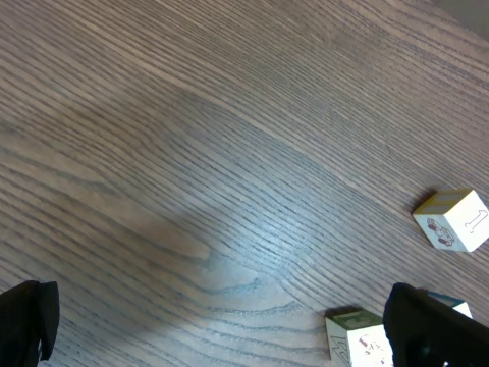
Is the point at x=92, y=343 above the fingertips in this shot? no
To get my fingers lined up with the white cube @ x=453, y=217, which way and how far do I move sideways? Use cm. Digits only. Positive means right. +16
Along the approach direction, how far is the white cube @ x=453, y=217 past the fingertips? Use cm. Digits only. 11
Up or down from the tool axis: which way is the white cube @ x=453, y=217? down
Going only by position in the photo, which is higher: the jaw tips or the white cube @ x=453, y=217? the white cube @ x=453, y=217
